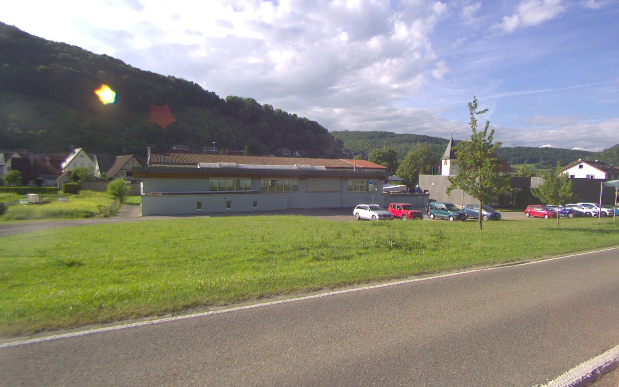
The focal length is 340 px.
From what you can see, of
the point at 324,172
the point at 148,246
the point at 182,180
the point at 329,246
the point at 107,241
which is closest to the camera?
the point at 329,246

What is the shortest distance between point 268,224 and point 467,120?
12783 millimetres

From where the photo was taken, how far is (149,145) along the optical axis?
2348 inches

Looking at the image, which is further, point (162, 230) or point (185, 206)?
point (185, 206)

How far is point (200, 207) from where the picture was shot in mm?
37056

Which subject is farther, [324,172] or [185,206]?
[324,172]

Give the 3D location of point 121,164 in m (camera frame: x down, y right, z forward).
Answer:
(-6.58, -43.60, 80.59)

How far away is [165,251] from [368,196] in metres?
39.4

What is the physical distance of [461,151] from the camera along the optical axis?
750 inches

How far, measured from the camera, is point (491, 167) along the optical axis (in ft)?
63.1

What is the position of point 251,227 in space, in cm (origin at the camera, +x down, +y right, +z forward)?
(175, -314, 1864)

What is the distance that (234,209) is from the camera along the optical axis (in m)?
37.5

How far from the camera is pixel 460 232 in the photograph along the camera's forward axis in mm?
15091

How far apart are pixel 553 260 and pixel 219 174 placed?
36.2 m

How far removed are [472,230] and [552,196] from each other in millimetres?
13365

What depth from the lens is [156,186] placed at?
123 feet

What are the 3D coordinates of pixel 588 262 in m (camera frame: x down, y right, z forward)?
(1.44, 6.04, 7.36)

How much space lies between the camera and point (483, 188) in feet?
64.7

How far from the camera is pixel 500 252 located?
8.63 meters

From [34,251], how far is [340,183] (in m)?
37.8

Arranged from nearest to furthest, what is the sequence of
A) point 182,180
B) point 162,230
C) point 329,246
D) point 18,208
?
point 329,246, point 162,230, point 18,208, point 182,180

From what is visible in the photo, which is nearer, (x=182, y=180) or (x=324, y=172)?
(x=182, y=180)

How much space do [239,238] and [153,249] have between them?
10.8 ft
